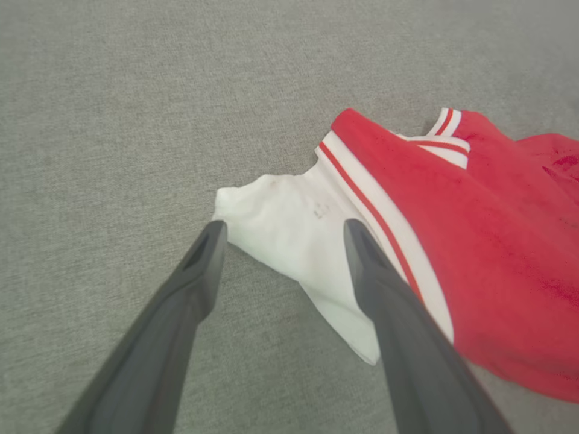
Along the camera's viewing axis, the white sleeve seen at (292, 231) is 150 mm out.
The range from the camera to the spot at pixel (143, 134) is 184 mm.
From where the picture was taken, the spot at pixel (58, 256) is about 150 mm away.
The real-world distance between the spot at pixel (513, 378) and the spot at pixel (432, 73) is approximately 237 mm.
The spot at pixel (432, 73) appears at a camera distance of 250 mm.
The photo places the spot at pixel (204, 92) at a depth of 204 mm.
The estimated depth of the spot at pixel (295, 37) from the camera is 243 mm.
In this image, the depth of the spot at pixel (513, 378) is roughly 158 mm.
